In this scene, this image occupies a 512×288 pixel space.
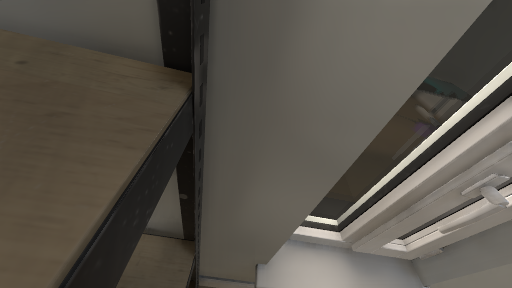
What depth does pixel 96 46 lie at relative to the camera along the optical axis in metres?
0.18

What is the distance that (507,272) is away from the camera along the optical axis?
496 mm

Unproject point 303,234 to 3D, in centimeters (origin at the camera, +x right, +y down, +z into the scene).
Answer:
(15.7, 29.8, 62.2)

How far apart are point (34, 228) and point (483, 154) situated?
0.56 metres

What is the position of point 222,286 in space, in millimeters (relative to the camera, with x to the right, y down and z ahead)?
(-134, 571, 757)

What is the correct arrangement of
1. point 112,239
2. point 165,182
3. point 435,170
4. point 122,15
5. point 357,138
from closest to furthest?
point 112,239
point 165,182
point 122,15
point 357,138
point 435,170

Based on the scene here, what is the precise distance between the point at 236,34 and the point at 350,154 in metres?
0.20

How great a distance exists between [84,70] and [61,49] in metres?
0.04

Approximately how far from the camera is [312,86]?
18.9cm

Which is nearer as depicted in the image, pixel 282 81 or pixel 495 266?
pixel 282 81

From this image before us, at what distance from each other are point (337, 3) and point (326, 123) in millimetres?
113

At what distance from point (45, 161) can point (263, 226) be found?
38.2 cm

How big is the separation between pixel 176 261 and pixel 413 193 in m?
0.55

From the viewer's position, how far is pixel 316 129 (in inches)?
8.84

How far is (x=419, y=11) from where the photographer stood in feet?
0.47

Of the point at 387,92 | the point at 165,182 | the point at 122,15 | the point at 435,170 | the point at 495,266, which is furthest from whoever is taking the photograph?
the point at 495,266

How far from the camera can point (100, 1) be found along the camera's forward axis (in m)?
0.15

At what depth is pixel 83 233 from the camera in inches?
2.55

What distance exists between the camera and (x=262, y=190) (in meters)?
0.32

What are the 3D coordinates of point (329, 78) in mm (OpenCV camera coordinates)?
(71, -63, 183)

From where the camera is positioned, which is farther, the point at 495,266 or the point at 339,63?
the point at 495,266

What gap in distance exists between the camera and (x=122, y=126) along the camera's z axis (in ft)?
0.34

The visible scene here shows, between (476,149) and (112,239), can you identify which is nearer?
(112,239)
